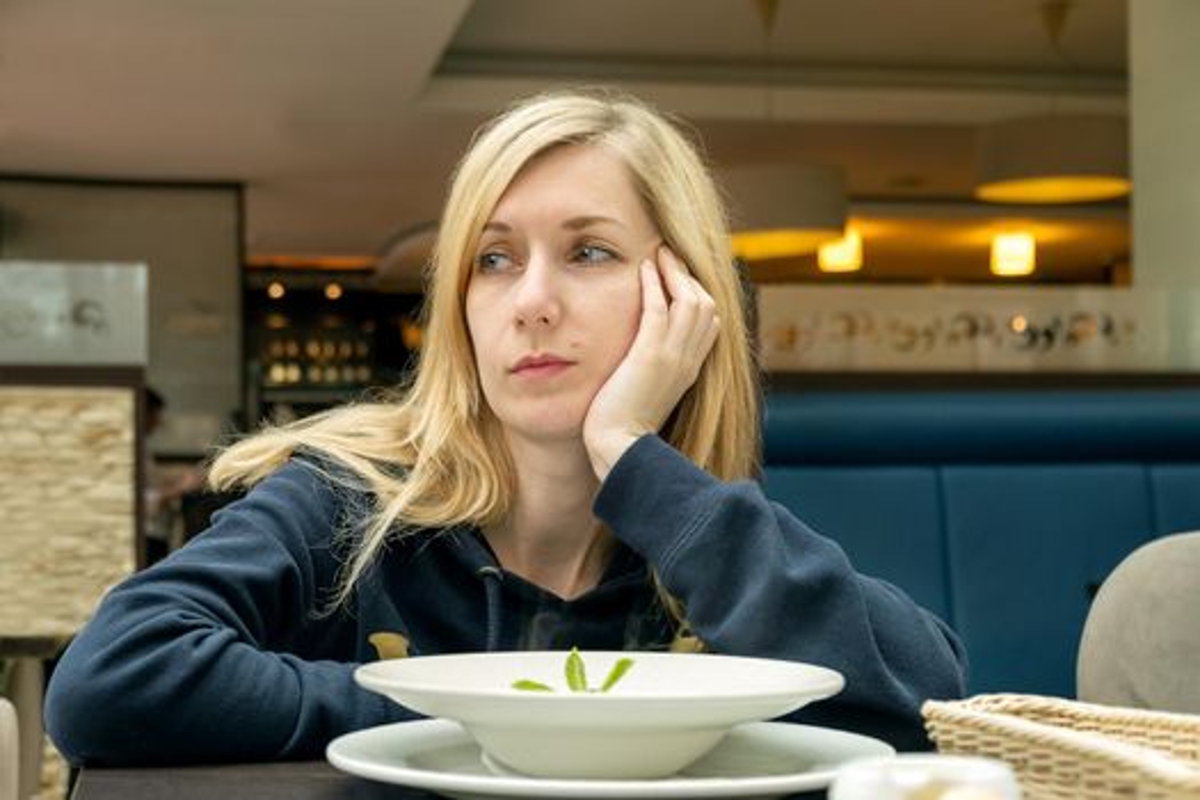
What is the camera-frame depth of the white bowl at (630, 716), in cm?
89.7
